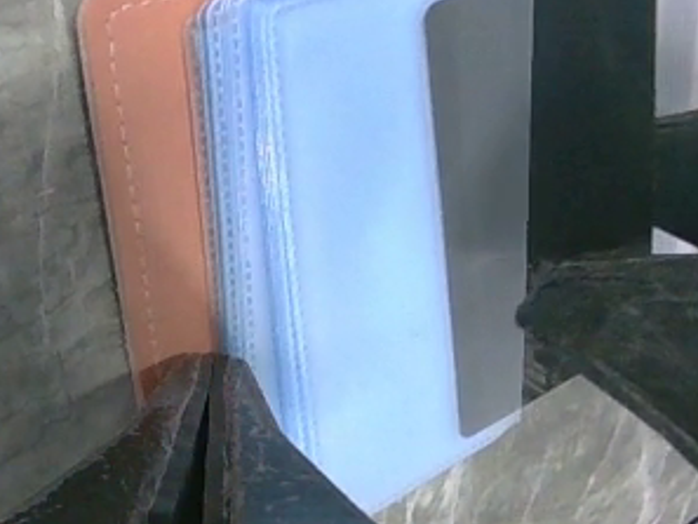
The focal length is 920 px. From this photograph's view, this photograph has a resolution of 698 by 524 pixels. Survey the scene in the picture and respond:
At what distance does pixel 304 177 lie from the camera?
0.140m

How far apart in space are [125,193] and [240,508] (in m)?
0.062

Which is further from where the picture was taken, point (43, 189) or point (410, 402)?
point (410, 402)

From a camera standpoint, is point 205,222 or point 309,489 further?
point 205,222

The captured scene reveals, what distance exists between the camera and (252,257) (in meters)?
0.142

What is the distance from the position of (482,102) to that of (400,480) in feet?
0.235

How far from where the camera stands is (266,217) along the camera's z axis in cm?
13.9

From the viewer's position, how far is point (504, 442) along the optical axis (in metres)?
0.220

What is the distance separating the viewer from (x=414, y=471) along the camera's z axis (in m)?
0.177

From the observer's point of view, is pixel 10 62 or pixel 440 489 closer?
pixel 10 62

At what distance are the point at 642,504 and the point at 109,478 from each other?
0.726 feet

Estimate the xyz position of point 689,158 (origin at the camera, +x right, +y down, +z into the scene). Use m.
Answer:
(0.066, -0.020, 0.187)

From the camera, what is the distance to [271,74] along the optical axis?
0.131m

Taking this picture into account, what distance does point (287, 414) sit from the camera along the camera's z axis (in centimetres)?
15.4

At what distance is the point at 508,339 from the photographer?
7.11 inches

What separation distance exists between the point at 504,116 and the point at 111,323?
76mm

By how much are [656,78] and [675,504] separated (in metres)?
0.148

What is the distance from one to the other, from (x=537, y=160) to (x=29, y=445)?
100 millimetres

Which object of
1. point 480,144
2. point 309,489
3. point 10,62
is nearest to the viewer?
point 309,489

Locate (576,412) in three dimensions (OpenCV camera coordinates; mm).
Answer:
(56, 38, 237)

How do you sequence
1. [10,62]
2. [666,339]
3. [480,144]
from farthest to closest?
[480,144] > [666,339] > [10,62]

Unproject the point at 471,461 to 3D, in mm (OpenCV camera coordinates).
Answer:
(27, 45, 214)

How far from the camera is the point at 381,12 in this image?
140 millimetres
